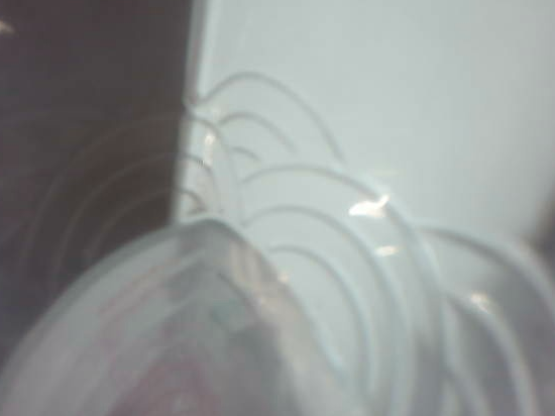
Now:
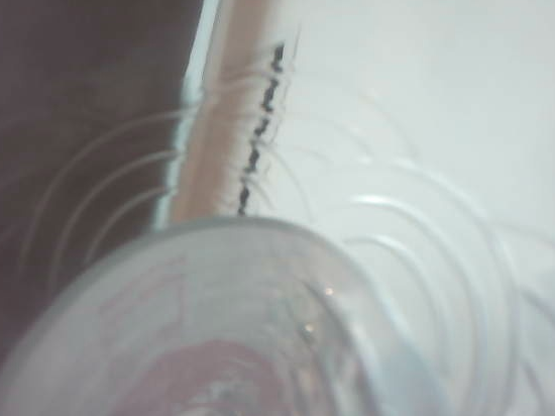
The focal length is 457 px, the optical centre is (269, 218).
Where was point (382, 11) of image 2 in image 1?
out of view
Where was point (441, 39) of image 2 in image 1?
out of view
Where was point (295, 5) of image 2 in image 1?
out of view
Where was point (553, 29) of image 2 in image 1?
out of view
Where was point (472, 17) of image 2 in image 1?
out of view
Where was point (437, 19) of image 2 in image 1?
out of view
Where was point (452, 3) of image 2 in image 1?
out of view
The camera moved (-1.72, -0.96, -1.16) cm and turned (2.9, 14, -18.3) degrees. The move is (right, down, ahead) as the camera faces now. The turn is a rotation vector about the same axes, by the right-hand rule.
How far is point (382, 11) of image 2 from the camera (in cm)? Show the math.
Match in image 1: out of view, so can't triangulate
Estimated depth ≈ 25.8 cm
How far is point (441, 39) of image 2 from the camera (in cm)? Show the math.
Match in image 1: out of view, so can't triangulate
Estimated depth ≈ 22.0 cm
